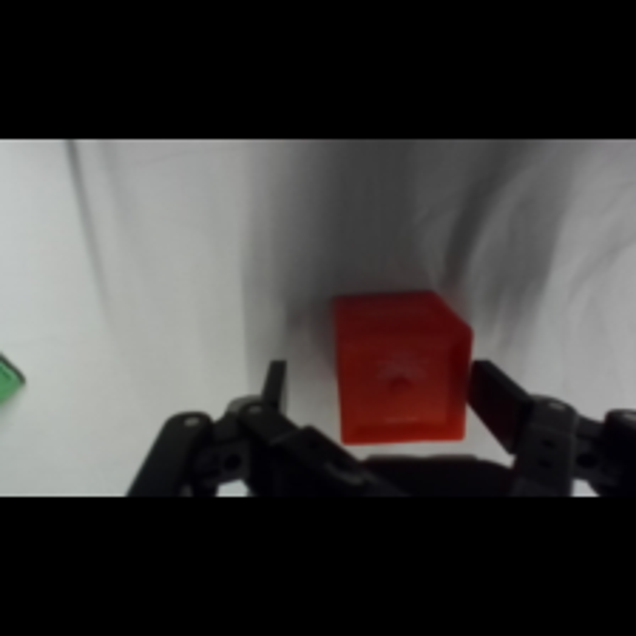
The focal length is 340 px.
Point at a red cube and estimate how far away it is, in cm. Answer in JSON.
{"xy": [401, 367], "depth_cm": 14.8}
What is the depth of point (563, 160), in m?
0.159
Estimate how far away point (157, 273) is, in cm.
18.4
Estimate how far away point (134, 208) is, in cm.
17.2
